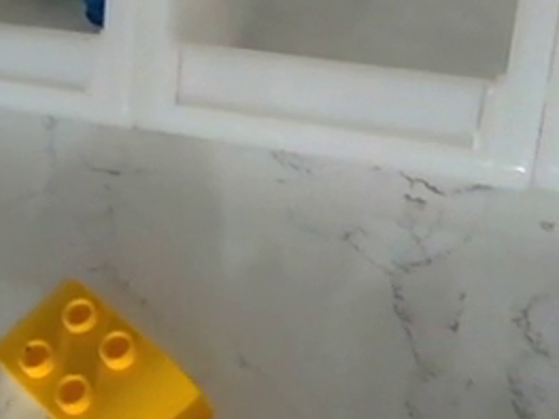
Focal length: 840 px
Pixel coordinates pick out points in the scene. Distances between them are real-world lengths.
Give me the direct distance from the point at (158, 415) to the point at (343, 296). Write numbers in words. Sixty-five millimetres
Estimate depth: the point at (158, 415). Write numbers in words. Two hundred twenty millimetres
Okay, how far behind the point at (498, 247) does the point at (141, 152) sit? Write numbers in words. Thirty-nine millimetres
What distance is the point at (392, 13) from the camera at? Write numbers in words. Three hundred fifteen millimetres
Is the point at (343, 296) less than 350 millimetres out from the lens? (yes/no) Yes
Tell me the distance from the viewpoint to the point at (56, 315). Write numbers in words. Two hundred thirty-eight millimetres
